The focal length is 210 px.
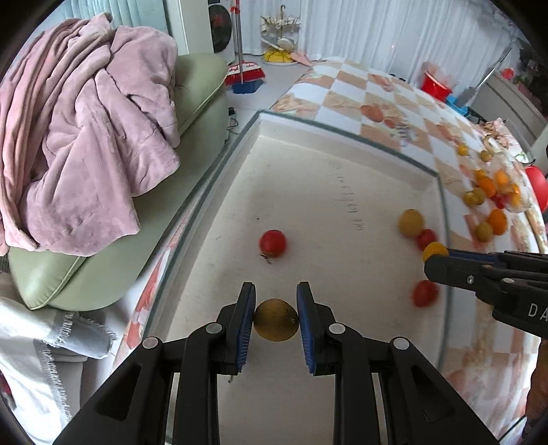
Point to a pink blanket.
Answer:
(78,136)

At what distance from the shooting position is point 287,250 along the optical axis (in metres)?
0.16

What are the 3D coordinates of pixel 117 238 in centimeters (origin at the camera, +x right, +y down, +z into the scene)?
(-34.8, 0.9, 37.0)

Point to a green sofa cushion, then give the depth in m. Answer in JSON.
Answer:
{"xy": [195, 88], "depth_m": 0.495}

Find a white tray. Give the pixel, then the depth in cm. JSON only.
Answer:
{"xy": [322, 191], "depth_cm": 19.0}

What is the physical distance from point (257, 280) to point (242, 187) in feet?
0.28

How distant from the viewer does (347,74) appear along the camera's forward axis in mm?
338

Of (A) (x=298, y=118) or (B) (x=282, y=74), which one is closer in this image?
(A) (x=298, y=118)

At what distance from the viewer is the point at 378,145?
185 mm

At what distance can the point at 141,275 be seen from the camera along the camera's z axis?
67.9cm

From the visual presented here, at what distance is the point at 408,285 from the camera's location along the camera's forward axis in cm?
15.6

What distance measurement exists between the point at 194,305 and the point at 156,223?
1.819 feet

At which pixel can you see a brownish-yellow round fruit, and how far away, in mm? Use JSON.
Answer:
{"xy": [275, 324], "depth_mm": 108}

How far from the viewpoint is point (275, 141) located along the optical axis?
21.6cm

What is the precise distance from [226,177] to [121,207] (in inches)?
12.08

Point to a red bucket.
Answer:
[436, 85]

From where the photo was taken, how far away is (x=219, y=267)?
0.16 m

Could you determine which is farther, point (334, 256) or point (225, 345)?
point (334, 256)

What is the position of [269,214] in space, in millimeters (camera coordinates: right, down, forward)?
(-6, -16, 177)

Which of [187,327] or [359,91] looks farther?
[359,91]

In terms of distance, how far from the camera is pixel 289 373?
0.13 m

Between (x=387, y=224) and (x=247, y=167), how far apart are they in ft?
0.48
